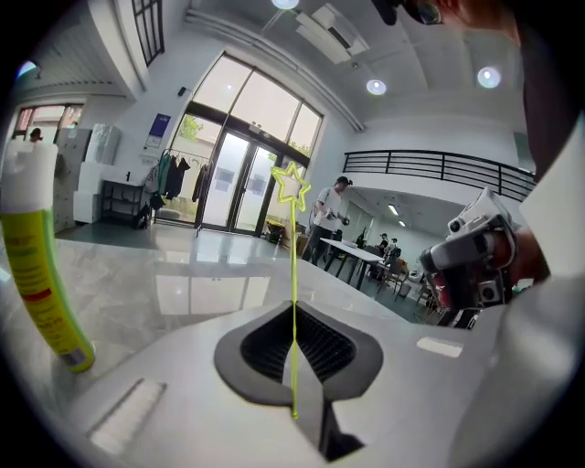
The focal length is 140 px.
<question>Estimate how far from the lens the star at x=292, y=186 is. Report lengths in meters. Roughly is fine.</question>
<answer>Looks like 3.86 m.</answer>
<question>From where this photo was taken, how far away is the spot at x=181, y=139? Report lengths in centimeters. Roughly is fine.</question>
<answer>About 200 cm.</answer>
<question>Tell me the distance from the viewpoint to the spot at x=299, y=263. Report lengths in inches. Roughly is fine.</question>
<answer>26 in or so.</answer>
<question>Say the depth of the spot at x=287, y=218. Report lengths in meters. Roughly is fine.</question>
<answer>Approximately 4.00 m.</answer>
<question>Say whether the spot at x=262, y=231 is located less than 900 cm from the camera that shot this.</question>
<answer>yes</answer>
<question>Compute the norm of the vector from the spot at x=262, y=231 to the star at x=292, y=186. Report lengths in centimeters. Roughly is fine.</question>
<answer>Close to 155 cm.</answer>
